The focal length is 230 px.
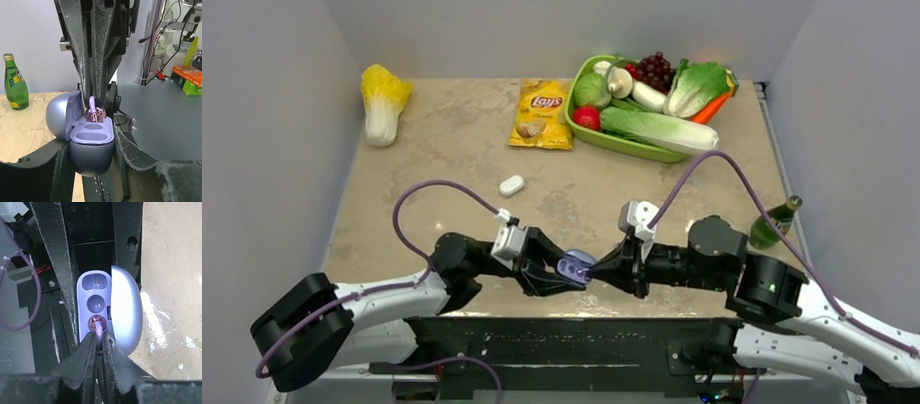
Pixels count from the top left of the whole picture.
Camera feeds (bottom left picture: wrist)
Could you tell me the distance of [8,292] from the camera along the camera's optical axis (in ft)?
1.70

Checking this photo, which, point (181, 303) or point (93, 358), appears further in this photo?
point (181, 303)

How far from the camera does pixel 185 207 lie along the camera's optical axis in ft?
1.84

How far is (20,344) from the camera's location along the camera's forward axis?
454 mm

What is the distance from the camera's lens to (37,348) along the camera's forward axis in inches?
17.46

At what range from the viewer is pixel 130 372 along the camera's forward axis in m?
0.08

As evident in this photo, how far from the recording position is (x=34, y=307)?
485 millimetres

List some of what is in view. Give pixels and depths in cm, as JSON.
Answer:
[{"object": "glossy purplish-pink earbud", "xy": [97, 322], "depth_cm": 16.4}]

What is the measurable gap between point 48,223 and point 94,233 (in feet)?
0.12

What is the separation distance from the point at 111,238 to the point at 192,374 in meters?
0.30

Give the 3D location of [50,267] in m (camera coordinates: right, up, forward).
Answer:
(-0.112, 0.078, 0.510)

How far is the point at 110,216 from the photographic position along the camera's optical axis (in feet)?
0.56

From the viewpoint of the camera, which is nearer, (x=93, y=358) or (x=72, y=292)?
(x=93, y=358)

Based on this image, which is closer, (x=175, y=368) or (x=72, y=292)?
(x=72, y=292)

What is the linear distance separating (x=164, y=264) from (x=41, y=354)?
31.6 cm

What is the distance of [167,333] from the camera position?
1.386ft

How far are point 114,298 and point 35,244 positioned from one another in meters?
0.35

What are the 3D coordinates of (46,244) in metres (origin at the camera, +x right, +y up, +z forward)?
(-0.040, 0.043, 0.167)
